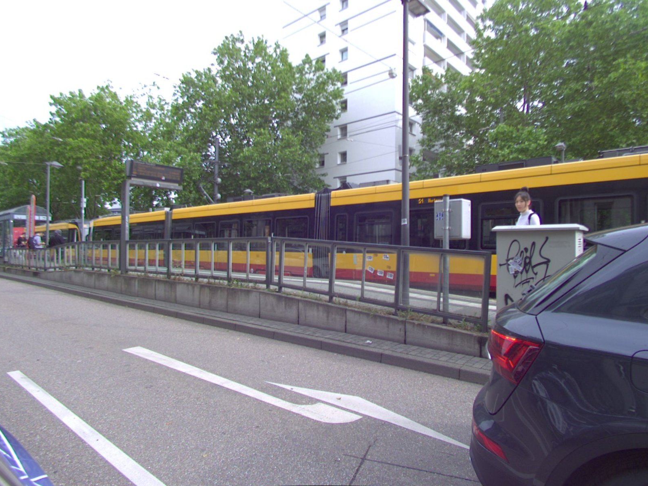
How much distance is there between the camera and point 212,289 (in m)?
8.25

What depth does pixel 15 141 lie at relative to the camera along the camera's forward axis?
170ft

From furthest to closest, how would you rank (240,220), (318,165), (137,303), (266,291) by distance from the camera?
(318,165) > (240,220) > (137,303) > (266,291)

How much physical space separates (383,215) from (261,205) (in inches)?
232

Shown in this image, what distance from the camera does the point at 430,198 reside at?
11.5m

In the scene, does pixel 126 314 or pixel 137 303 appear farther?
pixel 137 303

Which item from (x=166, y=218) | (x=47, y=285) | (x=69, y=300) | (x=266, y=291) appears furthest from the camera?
(x=166, y=218)

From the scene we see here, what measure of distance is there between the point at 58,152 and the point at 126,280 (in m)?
37.8

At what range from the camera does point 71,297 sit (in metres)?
11.9

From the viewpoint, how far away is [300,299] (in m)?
6.57

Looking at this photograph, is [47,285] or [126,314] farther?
[47,285]

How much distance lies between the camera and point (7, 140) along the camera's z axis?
165 ft

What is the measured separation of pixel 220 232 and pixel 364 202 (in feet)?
26.8

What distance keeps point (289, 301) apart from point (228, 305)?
177 centimetres

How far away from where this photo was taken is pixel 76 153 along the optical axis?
40037 millimetres

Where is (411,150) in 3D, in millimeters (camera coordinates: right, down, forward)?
(1252, -1289, 5763)

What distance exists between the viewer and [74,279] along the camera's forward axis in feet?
45.0

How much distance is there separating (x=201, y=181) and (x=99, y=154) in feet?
33.5

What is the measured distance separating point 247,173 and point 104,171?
16476 mm

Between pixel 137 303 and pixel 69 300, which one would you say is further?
pixel 69 300

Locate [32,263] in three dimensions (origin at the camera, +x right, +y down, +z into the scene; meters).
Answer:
(-12.76, 0.87, 17.79)

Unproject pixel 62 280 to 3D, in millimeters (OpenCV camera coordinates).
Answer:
(-9419, 1310, 14599)

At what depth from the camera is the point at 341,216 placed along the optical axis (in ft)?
44.6
